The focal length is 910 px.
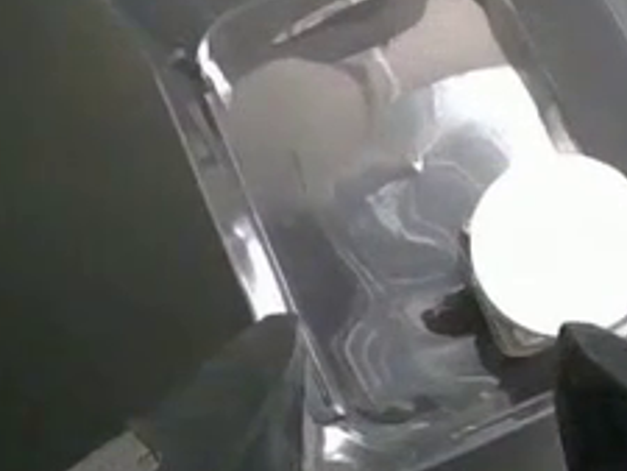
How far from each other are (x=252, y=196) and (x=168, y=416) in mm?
275

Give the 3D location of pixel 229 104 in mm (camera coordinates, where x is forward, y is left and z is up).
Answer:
(358, 33, 53)

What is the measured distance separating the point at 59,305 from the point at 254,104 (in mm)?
112

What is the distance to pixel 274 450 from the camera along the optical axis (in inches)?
3.43

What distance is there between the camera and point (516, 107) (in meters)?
0.338

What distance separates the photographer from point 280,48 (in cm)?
35.8

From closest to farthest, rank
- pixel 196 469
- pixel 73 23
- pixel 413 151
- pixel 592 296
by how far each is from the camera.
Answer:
pixel 196 469 < pixel 592 296 < pixel 413 151 < pixel 73 23

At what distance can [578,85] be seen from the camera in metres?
0.336

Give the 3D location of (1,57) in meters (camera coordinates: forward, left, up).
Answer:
(0.384, 0.133, 0.076)

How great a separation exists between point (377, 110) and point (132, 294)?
0.395 ft

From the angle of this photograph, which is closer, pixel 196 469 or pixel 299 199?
pixel 196 469

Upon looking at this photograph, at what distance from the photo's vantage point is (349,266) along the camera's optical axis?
1.121 ft

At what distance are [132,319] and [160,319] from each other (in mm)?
11

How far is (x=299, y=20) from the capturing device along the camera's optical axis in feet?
1.173

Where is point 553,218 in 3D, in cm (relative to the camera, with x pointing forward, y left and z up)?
(21.3, -5.7, 0.4)

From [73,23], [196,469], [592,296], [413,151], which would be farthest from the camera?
[73,23]

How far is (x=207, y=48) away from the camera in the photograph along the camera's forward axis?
0.361m

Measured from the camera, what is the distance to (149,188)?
363mm

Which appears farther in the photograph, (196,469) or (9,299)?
(9,299)

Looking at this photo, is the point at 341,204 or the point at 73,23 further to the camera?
the point at 73,23

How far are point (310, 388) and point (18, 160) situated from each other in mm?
156

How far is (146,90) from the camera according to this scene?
0.370m

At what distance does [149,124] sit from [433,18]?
0.402ft
